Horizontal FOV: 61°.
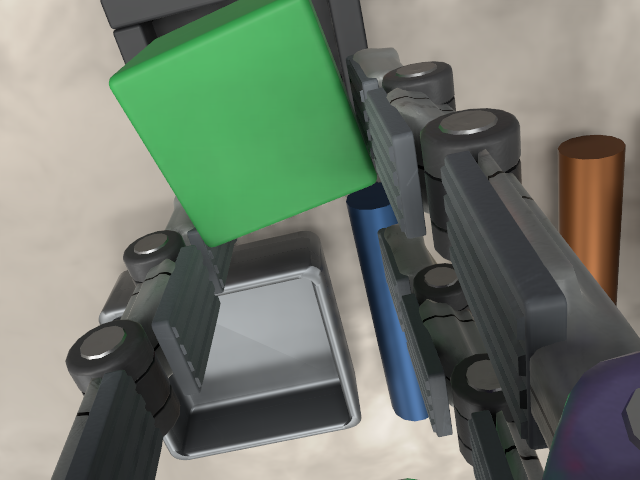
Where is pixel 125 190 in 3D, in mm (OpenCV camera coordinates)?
(-122, -31, 339)

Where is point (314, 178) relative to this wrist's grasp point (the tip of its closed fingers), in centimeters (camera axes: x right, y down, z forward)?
(0.5, -1.1, -2.3)

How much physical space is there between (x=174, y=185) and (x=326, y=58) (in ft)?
0.145

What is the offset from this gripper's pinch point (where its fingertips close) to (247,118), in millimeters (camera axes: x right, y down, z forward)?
(-10, -23, -30)

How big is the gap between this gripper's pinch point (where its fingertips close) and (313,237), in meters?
0.202

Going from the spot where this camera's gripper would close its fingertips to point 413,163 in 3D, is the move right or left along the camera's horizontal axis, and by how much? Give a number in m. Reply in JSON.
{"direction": "right", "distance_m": 0.021}

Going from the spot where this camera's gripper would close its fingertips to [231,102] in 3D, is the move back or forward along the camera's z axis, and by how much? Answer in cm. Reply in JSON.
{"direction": "back", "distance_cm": 3.2}

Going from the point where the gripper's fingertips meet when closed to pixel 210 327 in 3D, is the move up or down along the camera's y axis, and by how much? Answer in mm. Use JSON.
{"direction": "down", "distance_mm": 24}

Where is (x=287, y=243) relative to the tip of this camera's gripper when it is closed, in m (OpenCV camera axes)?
(-0.015, 0.005, 0.197)

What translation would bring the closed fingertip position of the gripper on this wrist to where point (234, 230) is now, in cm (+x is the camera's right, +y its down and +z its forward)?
(-1.5, 0.1, -1.7)

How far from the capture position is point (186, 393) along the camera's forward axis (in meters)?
0.114

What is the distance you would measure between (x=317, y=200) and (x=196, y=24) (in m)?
0.053

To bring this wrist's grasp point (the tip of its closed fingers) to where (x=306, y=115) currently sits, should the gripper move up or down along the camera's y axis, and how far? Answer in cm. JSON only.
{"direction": "up", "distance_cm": 2.4}

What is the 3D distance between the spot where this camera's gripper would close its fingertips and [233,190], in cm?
2.8

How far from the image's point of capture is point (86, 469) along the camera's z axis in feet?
0.254

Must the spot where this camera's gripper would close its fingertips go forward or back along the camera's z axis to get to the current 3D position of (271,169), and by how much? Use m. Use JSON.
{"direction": "back", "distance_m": 0.024}

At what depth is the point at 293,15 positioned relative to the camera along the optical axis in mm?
107

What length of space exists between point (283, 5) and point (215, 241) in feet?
0.182

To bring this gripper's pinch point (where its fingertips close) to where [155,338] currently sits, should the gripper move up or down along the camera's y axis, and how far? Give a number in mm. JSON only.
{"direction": "down", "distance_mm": 24}

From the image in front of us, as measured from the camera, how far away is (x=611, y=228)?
0.329 m
